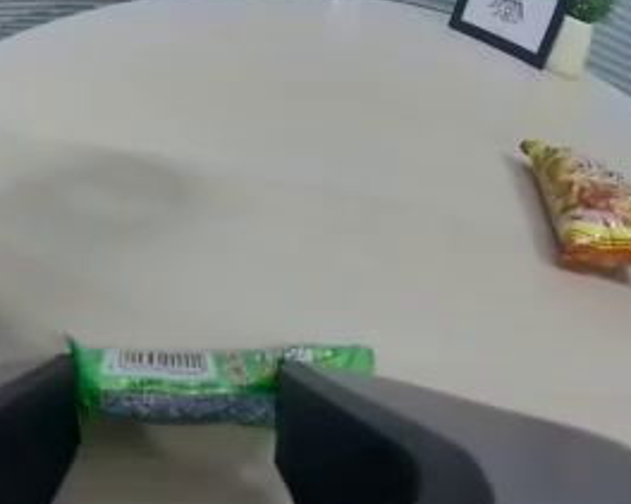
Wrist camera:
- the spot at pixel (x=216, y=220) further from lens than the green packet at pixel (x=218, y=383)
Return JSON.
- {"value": true}
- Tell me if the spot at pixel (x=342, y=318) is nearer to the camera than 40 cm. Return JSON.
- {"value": true}
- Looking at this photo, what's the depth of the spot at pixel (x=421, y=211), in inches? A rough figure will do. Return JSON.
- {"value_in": 8}
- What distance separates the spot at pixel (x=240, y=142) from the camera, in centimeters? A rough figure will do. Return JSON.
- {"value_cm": 21}
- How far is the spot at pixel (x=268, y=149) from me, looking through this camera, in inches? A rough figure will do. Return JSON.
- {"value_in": 8}
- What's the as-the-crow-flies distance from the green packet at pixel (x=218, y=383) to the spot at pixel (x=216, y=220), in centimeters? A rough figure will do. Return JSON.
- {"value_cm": 8}
